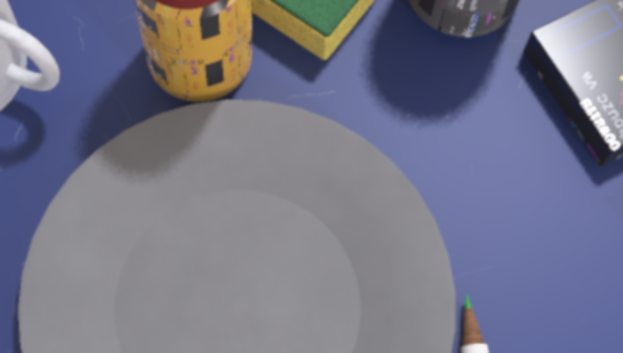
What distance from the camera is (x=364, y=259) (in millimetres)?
695

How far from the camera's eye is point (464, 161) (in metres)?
0.72

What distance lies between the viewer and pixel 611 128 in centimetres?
70.4

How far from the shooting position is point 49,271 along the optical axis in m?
0.68

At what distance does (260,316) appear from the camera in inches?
26.92

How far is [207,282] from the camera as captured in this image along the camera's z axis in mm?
689

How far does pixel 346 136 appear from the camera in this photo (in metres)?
0.71

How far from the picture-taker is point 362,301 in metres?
0.69

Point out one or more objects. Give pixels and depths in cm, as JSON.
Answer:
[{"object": "plate", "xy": [237, 312], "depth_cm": 68.4}, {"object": "box", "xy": [617, 72], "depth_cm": 71.6}]
